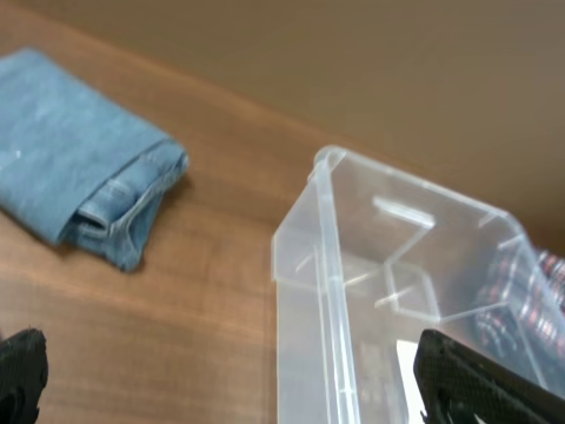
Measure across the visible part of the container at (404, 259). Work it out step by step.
Physical span: about 27.7 cm
Opposite edges: (278, 288), (545, 279)
Apparent span = sqrt((545 - 278)^2 + (288 - 279)^2) = 267 px
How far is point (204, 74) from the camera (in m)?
0.583
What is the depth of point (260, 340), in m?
0.386
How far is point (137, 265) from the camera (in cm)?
38.1
